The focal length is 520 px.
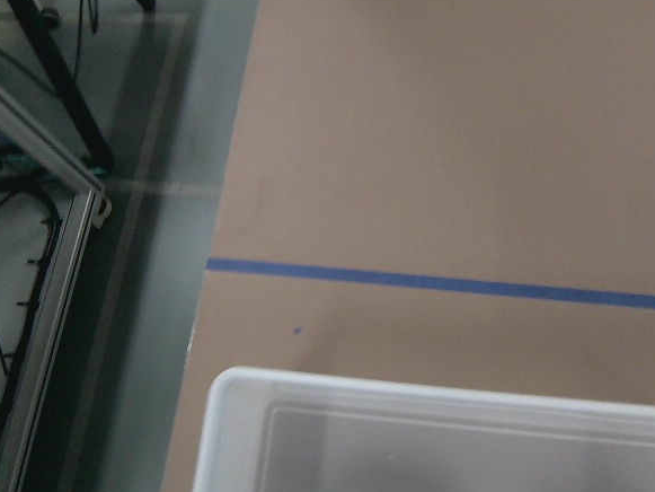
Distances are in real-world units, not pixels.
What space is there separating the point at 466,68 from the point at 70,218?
1.081 metres

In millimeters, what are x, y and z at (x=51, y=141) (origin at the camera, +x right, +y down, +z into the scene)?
(-592, -224, 1115)

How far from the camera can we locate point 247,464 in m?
0.359

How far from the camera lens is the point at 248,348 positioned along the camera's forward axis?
0.386m

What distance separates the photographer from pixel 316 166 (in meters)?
0.429

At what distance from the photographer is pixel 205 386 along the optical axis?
38.0 centimetres

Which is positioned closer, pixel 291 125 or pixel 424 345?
pixel 424 345

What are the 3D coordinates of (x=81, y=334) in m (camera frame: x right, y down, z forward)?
(-0.597, 0.215, 1.265)

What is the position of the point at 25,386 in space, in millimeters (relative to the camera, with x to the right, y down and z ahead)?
(-644, 300, 1106)

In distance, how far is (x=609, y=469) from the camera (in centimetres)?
33.8

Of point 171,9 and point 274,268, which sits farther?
point 171,9

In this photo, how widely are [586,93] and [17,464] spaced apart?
1198 millimetres

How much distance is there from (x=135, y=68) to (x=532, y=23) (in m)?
1.334

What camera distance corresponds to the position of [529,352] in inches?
14.48

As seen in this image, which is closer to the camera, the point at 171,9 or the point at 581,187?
the point at 581,187

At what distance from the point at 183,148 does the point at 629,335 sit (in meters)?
1.254

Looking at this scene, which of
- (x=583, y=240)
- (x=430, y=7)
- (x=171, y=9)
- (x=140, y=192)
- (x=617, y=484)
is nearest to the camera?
(x=617, y=484)

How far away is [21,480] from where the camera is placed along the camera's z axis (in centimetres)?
106.5

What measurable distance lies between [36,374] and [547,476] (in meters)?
1.098

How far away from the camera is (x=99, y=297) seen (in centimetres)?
129.2

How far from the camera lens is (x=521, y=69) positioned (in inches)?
17.33

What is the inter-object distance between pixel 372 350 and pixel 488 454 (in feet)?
0.333

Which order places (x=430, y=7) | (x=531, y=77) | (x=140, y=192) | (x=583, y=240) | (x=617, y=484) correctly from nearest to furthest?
1. (x=617, y=484)
2. (x=583, y=240)
3. (x=531, y=77)
4. (x=430, y=7)
5. (x=140, y=192)
